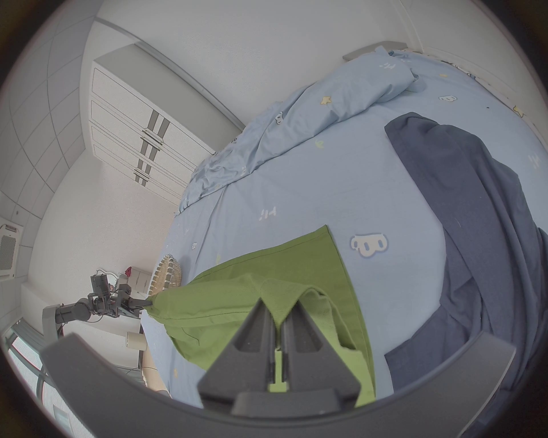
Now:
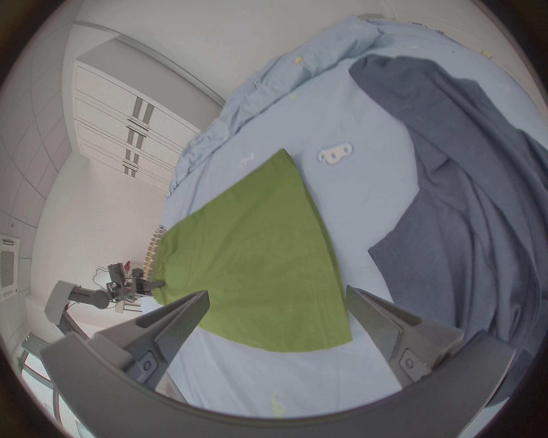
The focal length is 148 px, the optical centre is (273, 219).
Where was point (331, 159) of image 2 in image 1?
[364, 251]
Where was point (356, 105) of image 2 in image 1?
[394, 181]
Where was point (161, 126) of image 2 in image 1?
[175, 142]
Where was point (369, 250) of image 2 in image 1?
[385, 355]
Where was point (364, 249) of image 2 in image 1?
[382, 354]
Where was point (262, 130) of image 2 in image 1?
[284, 179]
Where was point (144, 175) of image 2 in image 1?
[155, 186]
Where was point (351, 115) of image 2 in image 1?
[388, 194]
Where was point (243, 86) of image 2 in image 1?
[262, 116]
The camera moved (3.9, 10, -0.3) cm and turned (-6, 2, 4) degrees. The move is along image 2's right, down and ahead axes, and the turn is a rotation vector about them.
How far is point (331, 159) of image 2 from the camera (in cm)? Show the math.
Match in image 1: (364, 251)
Lens distortion: too large to triangulate
Depth by eye ≈ 19.3 cm
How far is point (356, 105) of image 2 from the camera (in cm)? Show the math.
Match in image 1: (394, 181)
Lens distortion: too large to triangulate
Depth by eye ≈ 19.2 cm
